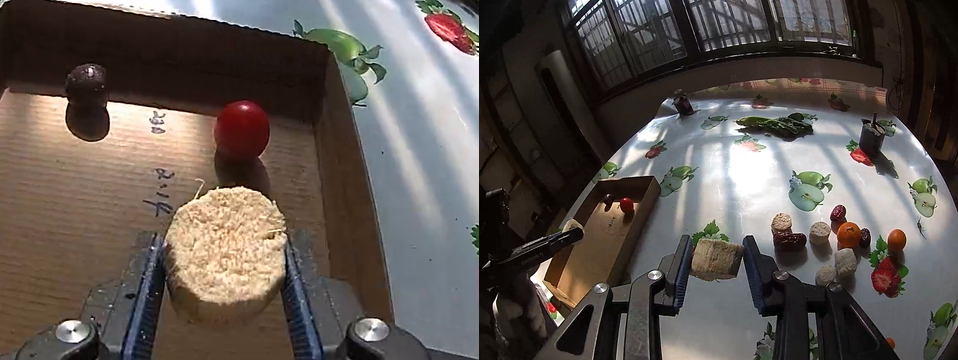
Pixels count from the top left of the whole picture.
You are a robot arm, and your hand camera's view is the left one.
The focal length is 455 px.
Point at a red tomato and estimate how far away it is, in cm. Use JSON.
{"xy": [240, 129], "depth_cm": 22.9}
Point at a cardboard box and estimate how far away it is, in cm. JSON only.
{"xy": [338, 136], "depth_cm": 24.5}
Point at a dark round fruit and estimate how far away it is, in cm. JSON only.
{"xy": [85, 83], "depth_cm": 23.3}
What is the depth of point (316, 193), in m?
0.245
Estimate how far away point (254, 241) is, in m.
0.111
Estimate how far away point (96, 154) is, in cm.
22.8
